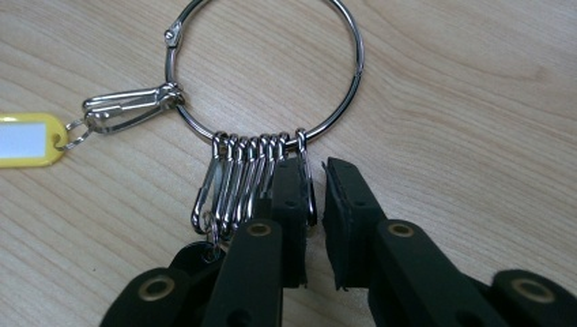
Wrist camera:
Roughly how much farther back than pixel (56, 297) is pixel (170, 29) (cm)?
Approx. 2.5 centimetres
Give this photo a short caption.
Gripper reaching for clips on a ring
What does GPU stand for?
Graphics processing unit
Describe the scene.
A large metal ring lies on a light wood-grain surface, with a row of silver clips hanging from it. A yellow tag with a pale label is attached on the left side. Two black gripper fingers reach in from the bottom, close to the clips.
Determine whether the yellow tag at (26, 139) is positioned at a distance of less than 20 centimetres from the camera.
Yes
